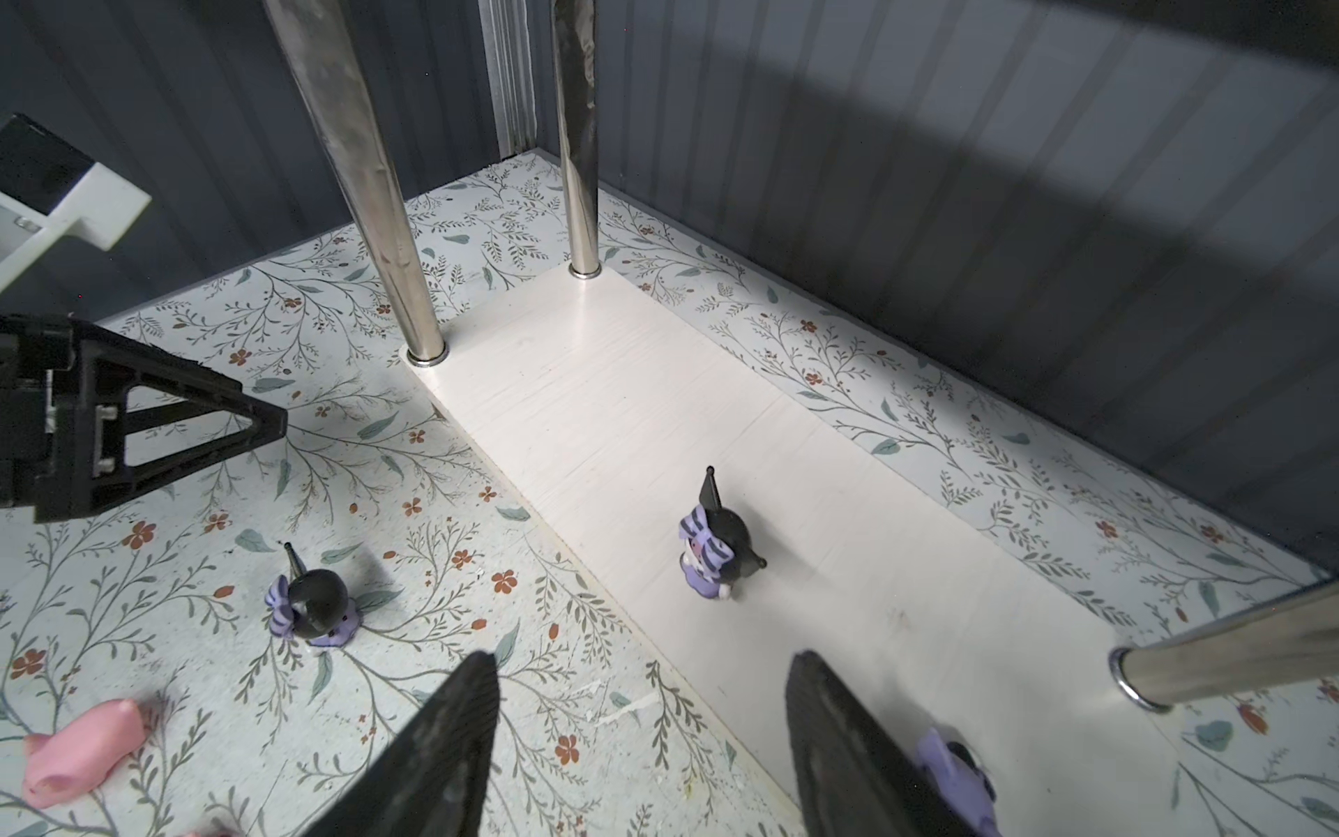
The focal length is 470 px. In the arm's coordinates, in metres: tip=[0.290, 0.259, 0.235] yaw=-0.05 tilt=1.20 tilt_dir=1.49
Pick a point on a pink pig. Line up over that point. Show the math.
Pink pig: pixel (100, 736)
Where the gripper would land: (605, 794)
Gap right in the picture ≈ -0.262 m
Gap up in the picture ≈ 0.019 m
Picture right, in the arm's axes = (cos(yaw), sin(yaw)) = (cos(-0.05), sin(-0.05)) = (0.999, -0.050)
Picture up, in the arm's axes = (-sin(yaw), cos(yaw)) = (0.050, 0.999)
Move = gap right × picture right + gap up × picture up = -0.262 × (0.999, -0.050) + 0.019 × (0.050, 0.999) = (-0.261, 0.032) m
Target = tip + move = (0.290, 0.259) + (-0.261, 0.032) = (0.029, 0.291) m
Length of the move = √((-0.261)² + 0.032²) = 0.263 m
Already lined up (within 0.02 m)? 0.263 ≥ 0.02, so no
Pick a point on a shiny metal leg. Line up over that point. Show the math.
Shiny metal leg: pixel (332, 111)
Where the gripper would land: (605, 794)
Gap right in the picture ≈ -0.155 m
Gap up in the picture ≈ 0.235 m
Picture right, in the arm's axes = (cos(yaw), sin(yaw)) = (cos(-0.05), sin(-0.05)) = (0.999, -0.050)
Picture up, in the arm's axes = (-sin(yaw), cos(yaw)) = (0.050, 0.999)
Move = gap right × picture right + gap up × picture up = -0.155 × (0.999, -0.050) + 0.235 × (0.050, 0.999) = (-0.143, 0.243) m
Target = tip + move = (0.290, 0.259) + (-0.143, 0.243) = (0.147, 0.502) m
Length of the move = √((-0.143)² + 0.243²) = 0.282 m
Already lined up (within 0.02 m)? 0.282 ≥ 0.02, so no
